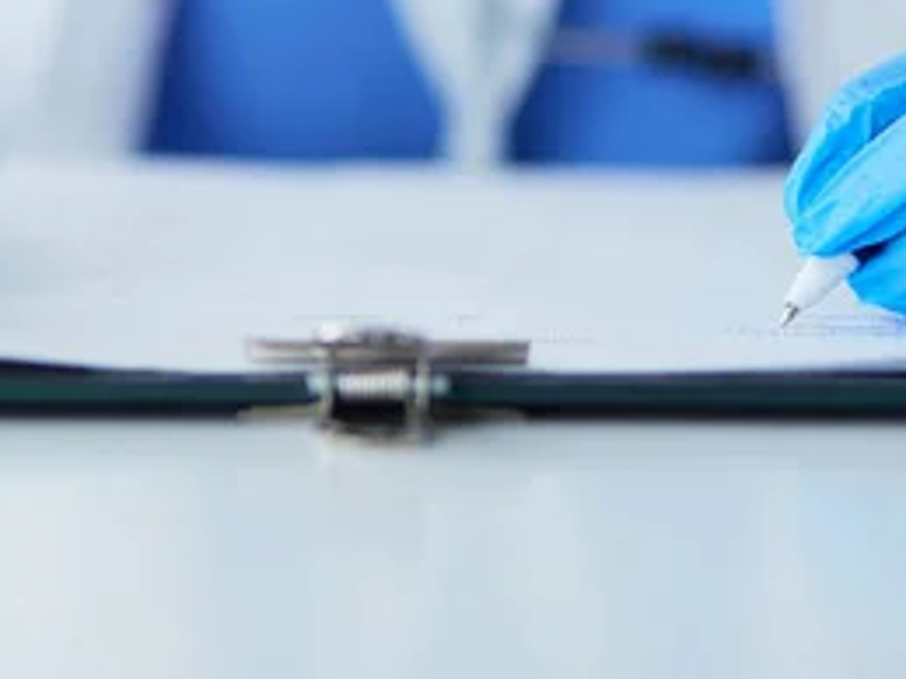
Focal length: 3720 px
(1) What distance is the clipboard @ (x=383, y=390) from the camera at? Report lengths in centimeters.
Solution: 67.9
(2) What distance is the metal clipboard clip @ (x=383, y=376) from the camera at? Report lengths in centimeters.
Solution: 68.0
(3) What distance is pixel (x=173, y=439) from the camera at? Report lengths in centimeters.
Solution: 68.1
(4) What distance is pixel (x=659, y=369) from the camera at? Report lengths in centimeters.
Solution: 69.0
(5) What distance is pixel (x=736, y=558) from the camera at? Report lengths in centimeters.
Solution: 62.5
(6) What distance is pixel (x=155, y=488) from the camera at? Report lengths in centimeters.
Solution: 65.6
